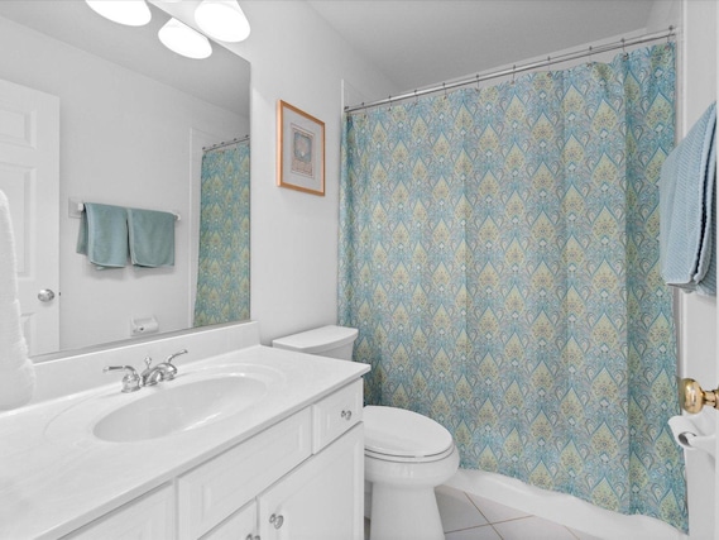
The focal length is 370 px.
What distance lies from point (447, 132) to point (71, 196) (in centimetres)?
157

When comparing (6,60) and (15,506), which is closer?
(15,506)

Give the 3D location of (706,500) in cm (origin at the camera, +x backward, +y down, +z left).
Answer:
(-118, 74, -111)

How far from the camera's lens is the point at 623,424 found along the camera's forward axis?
4.89 feet

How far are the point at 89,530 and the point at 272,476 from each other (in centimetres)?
41

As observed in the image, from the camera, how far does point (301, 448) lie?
3.25 feet

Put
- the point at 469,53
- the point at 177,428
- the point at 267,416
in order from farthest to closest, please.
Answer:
1. the point at 469,53
2. the point at 177,428
3. the point at 267,416

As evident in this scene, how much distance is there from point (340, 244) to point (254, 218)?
2.11ft

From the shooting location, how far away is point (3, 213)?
1.70ft

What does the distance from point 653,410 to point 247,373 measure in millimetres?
1578

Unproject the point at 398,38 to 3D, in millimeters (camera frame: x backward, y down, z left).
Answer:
(-2170, -1351, -230)

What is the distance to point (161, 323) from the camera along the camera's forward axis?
1246 millimetres

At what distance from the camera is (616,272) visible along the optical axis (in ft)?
4.88

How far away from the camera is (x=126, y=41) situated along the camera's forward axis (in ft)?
3.76

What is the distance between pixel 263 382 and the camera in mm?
1137

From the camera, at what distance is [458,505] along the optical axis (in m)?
1.79

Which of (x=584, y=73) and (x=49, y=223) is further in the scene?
(x=584, y=73)

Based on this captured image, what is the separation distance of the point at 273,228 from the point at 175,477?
1.15m

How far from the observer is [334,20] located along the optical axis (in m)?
2.02

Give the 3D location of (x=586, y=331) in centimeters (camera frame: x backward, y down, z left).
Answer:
(-154, 26, -95)

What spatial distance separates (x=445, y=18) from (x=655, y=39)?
981 millimetres

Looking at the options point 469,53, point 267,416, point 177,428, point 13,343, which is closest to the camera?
point 13,343
